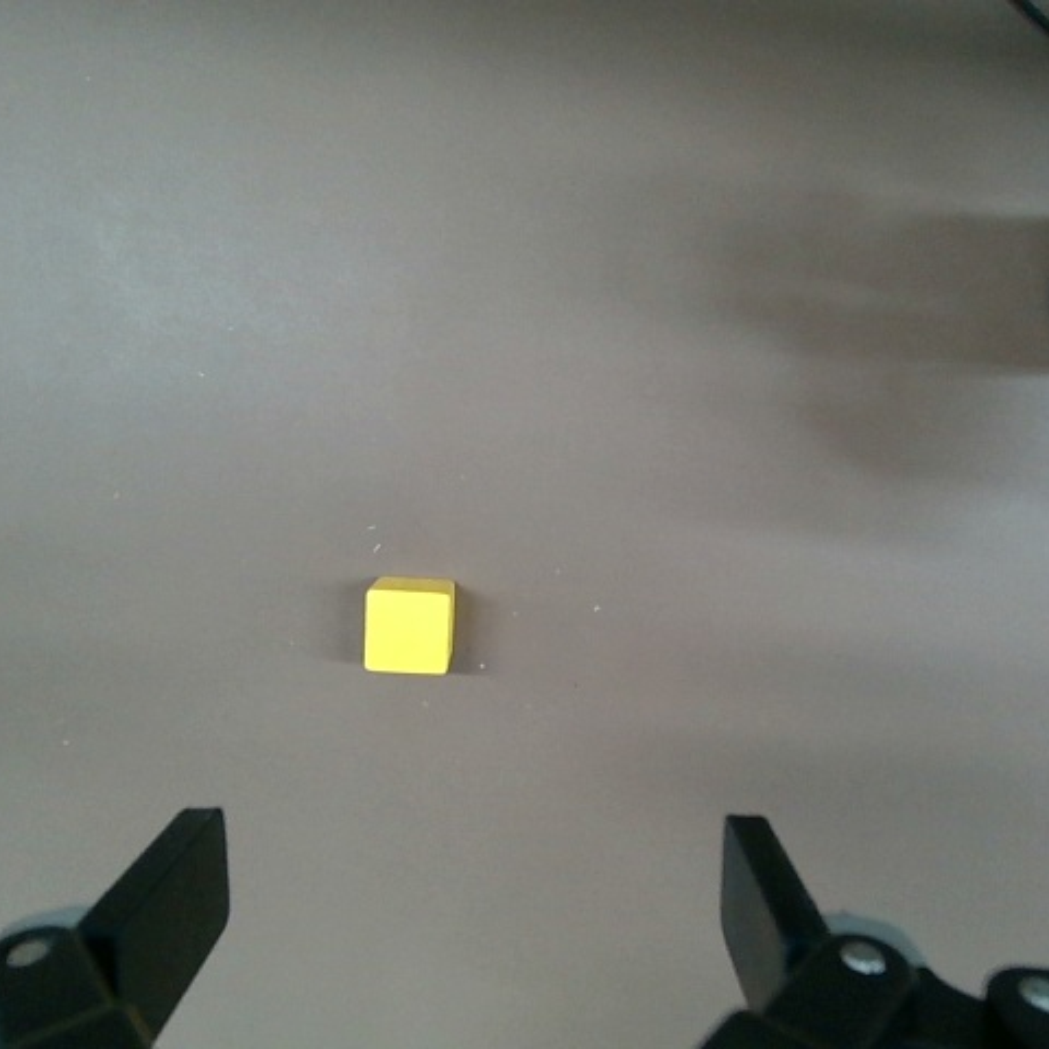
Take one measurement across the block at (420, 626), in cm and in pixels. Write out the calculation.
True span ≈ 5.3 cm
Endpoints: (364, 624), (456, 628)
Span in pixels = √((456 - 364)² + (628 - 624)²) = 92 px
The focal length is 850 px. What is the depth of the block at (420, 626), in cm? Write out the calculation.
Distance = focal length × true span / span in pixels = 850 × 5.3 / 92 = 49.0 cm
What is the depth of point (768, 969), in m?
0.119
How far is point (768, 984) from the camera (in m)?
0.119
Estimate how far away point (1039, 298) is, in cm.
52.7
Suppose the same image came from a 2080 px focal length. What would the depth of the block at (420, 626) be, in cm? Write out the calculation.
Distance = focal length × true span / span in pixels = 2080 × 5.3 / 92 = 119.8 cm
